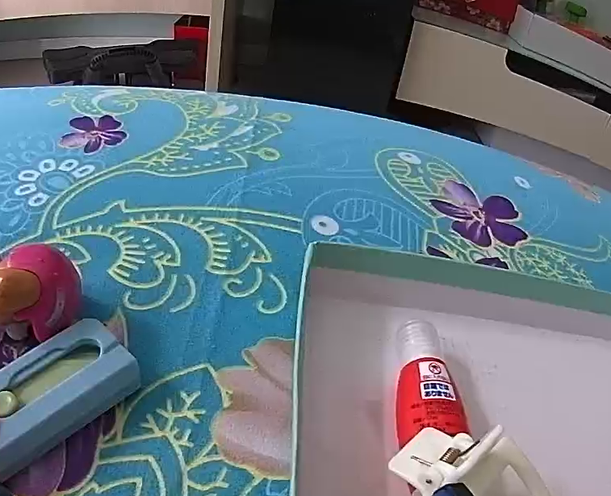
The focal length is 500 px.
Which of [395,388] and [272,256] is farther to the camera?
[272,256]

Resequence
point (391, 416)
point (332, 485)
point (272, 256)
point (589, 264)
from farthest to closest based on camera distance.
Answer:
point (589, 264) → point (272, 256) → point (391, 416) → point (332, 485)

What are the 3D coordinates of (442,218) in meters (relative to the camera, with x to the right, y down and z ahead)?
(0.083, -0.020, 0.293)

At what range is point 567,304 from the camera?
23.4 centimetres

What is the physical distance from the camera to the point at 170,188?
26.5 cm

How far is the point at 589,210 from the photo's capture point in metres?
0.35

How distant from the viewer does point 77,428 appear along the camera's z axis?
0.15 m

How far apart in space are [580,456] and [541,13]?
4.983ft

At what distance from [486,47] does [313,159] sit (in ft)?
3.55

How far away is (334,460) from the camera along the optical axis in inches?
6.53

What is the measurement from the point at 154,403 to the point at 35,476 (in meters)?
0.05

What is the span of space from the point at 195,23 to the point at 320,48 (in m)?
0.43

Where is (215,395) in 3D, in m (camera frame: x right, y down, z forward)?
(-0.034, 0.056, 0.179)

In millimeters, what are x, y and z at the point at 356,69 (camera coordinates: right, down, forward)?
(140, -454, 1197)

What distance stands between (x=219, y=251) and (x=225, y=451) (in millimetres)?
104

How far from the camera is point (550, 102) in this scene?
123.8cm

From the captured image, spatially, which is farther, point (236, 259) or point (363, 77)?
point (363, 77)

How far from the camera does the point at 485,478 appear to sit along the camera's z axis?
128 millimetres

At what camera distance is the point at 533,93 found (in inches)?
48.38

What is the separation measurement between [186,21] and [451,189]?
127.4 cm

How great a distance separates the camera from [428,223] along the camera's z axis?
11.25 inches

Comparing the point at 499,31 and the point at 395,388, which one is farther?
the point at 499,31

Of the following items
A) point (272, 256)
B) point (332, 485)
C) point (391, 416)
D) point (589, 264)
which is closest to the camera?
point (332, 485)
